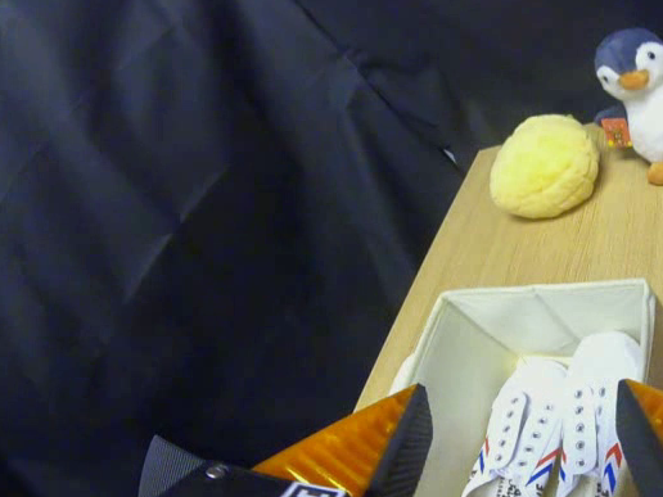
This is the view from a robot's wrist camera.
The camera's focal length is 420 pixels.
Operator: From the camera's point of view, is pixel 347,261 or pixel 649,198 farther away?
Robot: Pixel 347,261.
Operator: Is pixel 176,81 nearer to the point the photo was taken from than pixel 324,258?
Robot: Yes.
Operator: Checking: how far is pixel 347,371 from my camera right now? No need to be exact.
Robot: 110 centimeters.
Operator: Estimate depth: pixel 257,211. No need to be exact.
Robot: 100 centimeters.
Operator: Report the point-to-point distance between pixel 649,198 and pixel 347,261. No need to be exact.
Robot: 77 centimeters.
